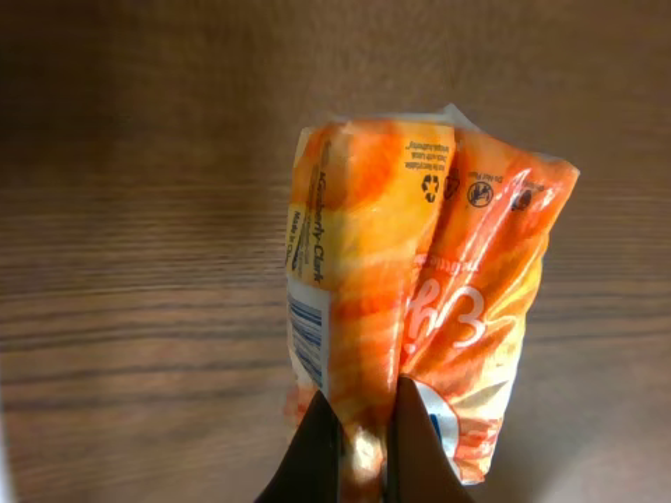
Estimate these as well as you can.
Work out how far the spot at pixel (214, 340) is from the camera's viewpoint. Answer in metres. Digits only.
0.150
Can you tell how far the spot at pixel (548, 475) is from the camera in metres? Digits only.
0.217
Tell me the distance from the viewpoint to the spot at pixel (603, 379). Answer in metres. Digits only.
0.216
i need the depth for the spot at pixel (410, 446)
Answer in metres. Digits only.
0.068
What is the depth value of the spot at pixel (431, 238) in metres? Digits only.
0.083
